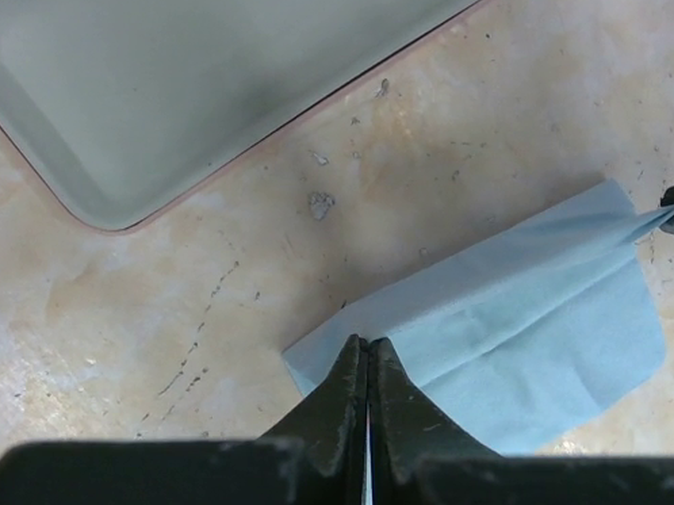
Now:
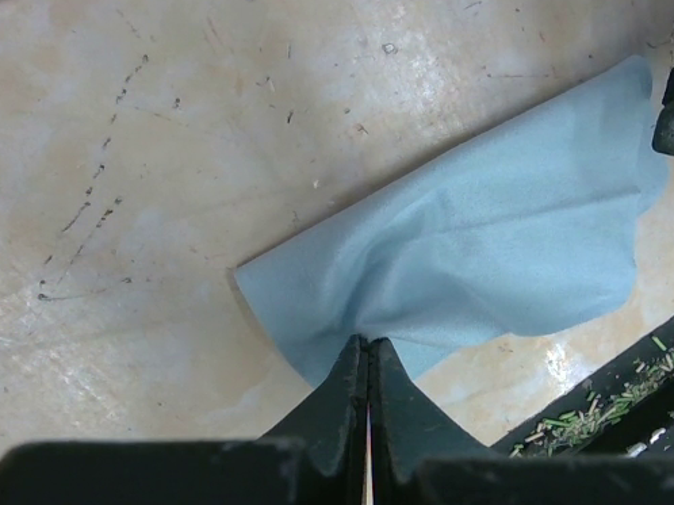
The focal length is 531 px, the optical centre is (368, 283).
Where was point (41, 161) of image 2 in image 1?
[150, 341]
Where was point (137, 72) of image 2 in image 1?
[229, 274]
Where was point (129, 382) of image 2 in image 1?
out of view
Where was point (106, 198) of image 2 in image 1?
[196, 368]
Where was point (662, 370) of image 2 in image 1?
hidden
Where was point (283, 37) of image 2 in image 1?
[341, 246]
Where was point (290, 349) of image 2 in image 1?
hidden
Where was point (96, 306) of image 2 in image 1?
hidden
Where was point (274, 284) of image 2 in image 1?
hidden
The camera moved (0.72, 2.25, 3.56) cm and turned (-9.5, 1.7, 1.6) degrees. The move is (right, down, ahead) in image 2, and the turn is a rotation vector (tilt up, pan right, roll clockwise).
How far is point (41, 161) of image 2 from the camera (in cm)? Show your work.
Same point in image 1: (150, 341)
Lens distortion: small
Corrected for the turn = (150, 341) rotated by (9.5, -1.7, -1.6) degrees = (133, 259)
Parallax in y = 259 − 161 = 98 px
Pixels from centre = 259 − 283 = -24 px
Depth = (focal length × move down − pixels from centre × move ahead) ÷ parallax = (531 × 2.25 − (-24) × 3.56) ÷ 98 = (1194.75 − (-85.44)) ÷ 98 = 1280.19 ÷ 98 = 13.1 cm
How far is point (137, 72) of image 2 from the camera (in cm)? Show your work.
Same point in image 1: (229, 274)
Lens distortion: small
Corrected for the turn = (229, 274) rotated by (9.5, -1.7, -1.6) degrees = (208, 189)
Parallax in y = 189 − 72 = 117 px
Pixels from centre = 189 − 283 = -94 px
Depth = (focal length × move down − pixels from centre × move ahead) ÷ parallax = (531 × 2.25 − (-94) × 3.56) ÷ 117 = (1194.75 − (-334.64)) ÷ 117 = 1529.39 ÷ 117 = 13.1 cm
